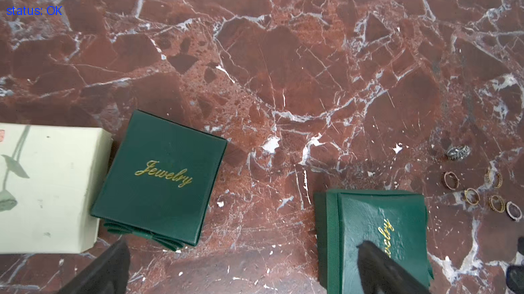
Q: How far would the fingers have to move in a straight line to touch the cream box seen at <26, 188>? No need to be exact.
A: approximately 176mm
